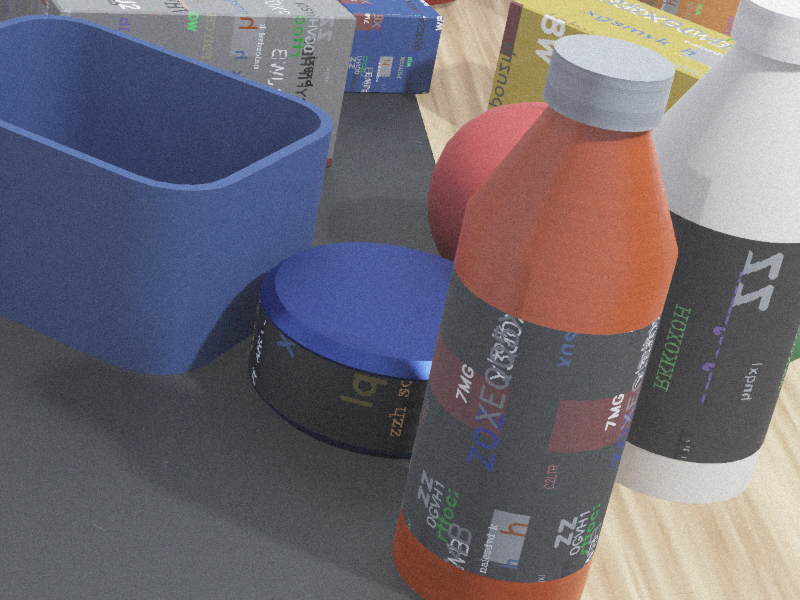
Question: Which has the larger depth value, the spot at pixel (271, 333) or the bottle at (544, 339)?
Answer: the spot at pixel (271, 333)

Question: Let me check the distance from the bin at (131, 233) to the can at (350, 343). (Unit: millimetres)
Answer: 75 mm

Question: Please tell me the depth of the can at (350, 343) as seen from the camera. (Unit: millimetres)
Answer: 522 mm

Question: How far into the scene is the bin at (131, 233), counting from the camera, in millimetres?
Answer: 533 mm

